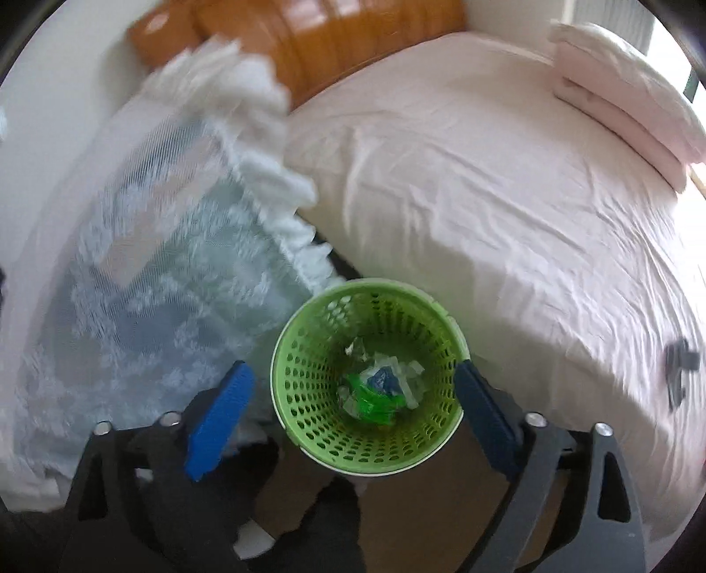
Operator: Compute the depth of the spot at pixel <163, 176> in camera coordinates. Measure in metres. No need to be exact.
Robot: 0.17 m
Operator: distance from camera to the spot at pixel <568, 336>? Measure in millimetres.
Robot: 314 mm
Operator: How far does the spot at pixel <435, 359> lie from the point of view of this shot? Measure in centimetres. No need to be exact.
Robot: 45 cm
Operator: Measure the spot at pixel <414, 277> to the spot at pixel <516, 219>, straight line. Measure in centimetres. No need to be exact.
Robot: 22 cm
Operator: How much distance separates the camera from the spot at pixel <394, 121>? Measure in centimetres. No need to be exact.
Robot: 55 cm
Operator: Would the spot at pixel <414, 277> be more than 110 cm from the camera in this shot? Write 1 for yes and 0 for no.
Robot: 0
